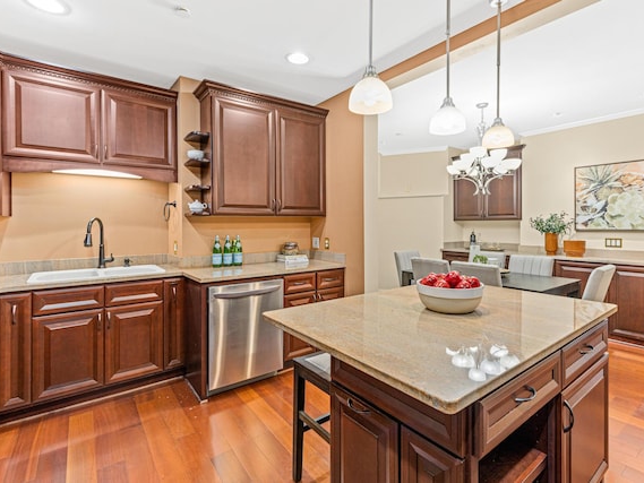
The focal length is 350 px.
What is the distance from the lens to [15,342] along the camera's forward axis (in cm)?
231

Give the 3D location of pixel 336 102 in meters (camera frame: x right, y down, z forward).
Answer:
(0.15, -1.39, 3.51)

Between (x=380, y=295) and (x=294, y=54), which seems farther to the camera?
(x=294, y=54)

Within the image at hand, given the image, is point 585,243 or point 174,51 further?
point 585,243

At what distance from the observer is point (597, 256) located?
4.09 m

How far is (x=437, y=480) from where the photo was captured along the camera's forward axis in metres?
0.96

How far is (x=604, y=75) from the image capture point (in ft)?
9.80

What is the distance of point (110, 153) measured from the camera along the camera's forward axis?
2.88m

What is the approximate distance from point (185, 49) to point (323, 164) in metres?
1.59

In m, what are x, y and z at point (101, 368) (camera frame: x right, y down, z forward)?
(-1.57, 0.91, 2.60)

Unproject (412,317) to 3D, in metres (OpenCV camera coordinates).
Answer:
(0.40, 0.33, 1.53)

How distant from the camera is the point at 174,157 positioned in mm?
3173

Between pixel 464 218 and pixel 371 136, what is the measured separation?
9.81 ft

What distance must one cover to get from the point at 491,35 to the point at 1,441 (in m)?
3.89

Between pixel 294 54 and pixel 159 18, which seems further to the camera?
pixel 294 54

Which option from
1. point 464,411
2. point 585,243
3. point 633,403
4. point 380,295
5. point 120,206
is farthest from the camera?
point 585,243

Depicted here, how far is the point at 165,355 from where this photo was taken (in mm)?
2865

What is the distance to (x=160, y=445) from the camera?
213 cm

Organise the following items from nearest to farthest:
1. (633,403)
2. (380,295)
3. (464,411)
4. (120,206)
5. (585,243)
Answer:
(464,411)
(380,295)
(633,403)
(120,206)
(585,243)

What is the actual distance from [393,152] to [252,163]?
135 inches

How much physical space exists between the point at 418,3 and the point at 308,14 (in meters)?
0.66

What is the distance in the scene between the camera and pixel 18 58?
2528 millimetres

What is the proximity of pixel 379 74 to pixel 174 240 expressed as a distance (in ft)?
7.67
